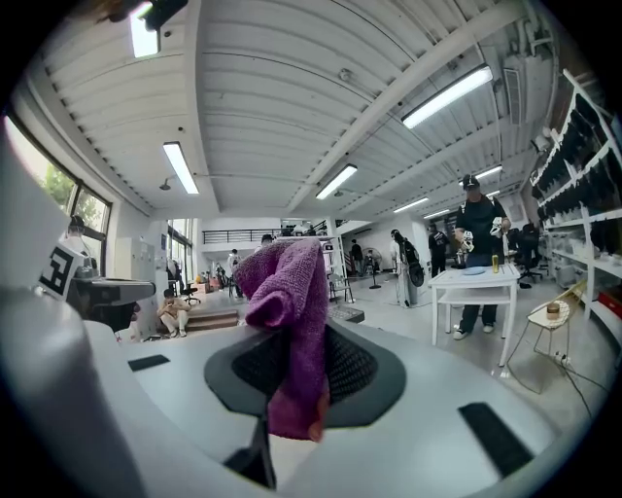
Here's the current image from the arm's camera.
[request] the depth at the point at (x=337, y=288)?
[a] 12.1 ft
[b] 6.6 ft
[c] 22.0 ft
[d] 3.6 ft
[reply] a
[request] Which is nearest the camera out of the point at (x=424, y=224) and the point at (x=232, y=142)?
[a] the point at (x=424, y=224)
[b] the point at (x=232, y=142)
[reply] b
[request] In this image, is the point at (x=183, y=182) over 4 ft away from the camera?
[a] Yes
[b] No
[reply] a
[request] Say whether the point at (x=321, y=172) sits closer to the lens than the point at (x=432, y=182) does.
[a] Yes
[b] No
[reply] a
